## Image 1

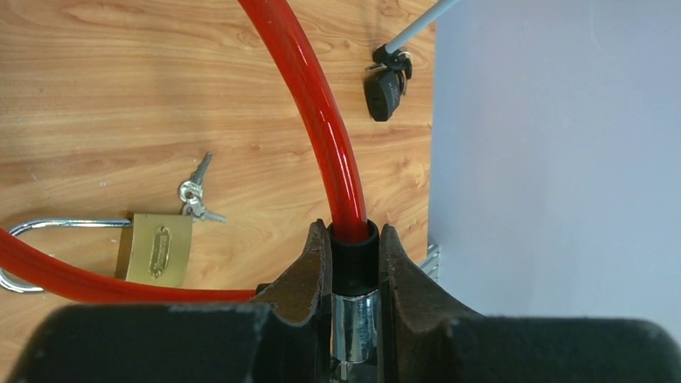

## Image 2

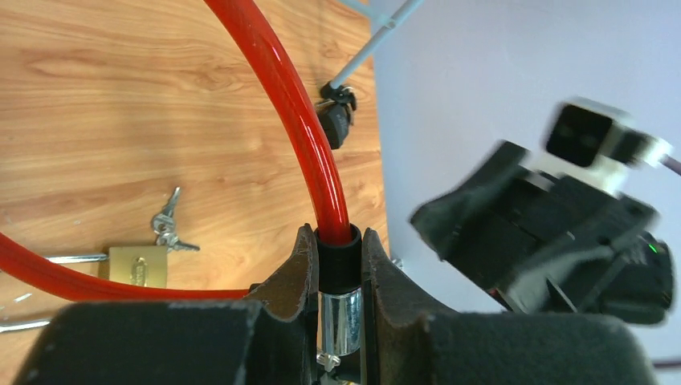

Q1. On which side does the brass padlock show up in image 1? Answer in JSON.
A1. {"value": "left"}

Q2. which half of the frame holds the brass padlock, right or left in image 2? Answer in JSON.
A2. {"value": "left"}

